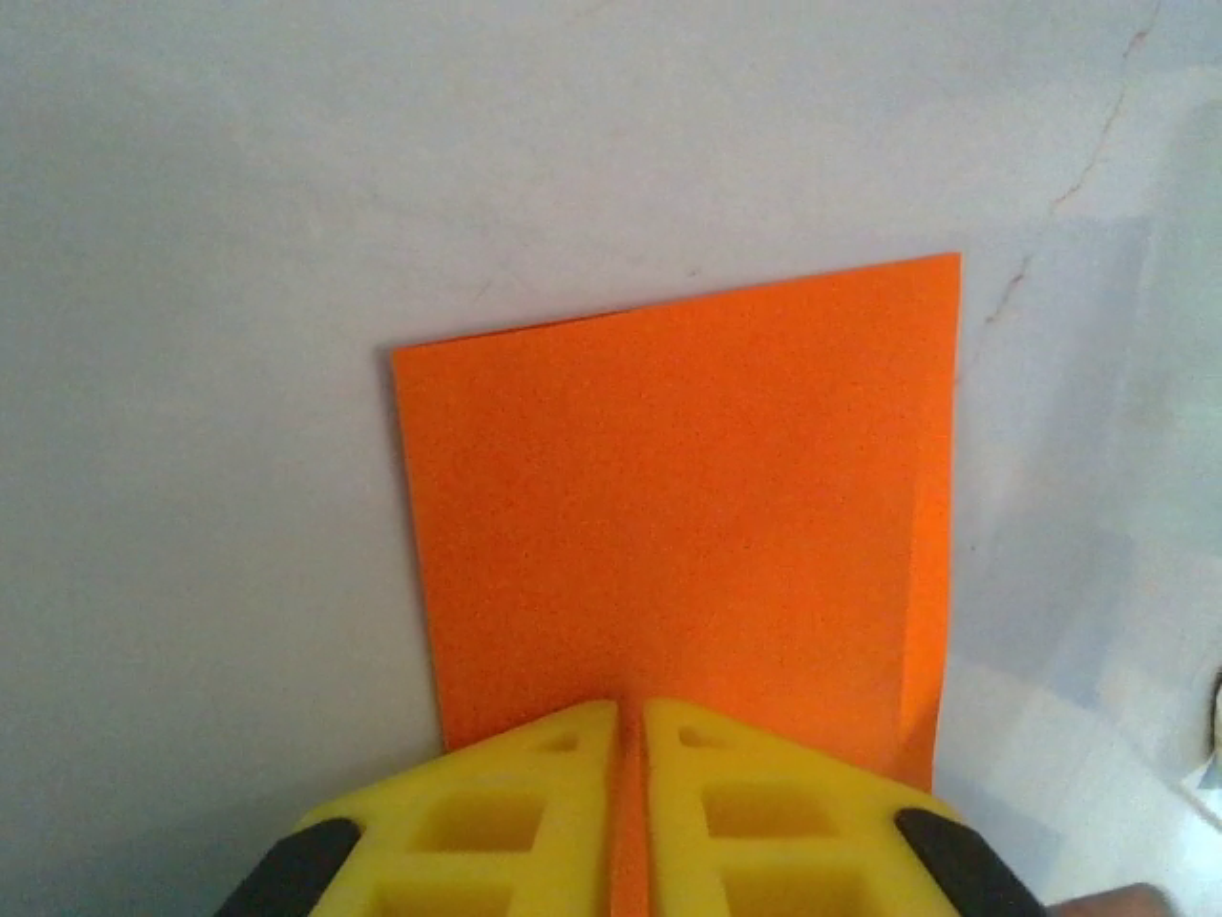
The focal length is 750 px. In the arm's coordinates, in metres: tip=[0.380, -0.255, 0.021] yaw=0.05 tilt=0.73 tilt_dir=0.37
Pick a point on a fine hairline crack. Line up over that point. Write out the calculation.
Fine hairline crack: pixel (1087, 170)
Spot straight below the gripper: (616, 731)
Error right in the image ≈ 0.115 m
Error up in the image ≈ 0.074 m
Image right, in the arm's axes = (cos(yaw), sin(yaw)) = (cos(0.05), sin(0.05)) = (0.999, 0.050)
Image up, in the arm's axes = (-sin(yaw), cos(yaw)) = (-0.050, 0.999)
Move = error right × image right + error up × image up = 0.115 × (0.999, 0.050) + 0.074 × (-0.050, 0.999) = (0.111, 0.080) m
Target = tip + move = (0.380, -0.255) + (0.111, 0.080) = (0.491, -0.175) m
Distance to move = √(0.111² + 0.080²) = 0.137 m
Lined up before moving (within 0.02 m)? 0.137 ≥ 0.02, so no
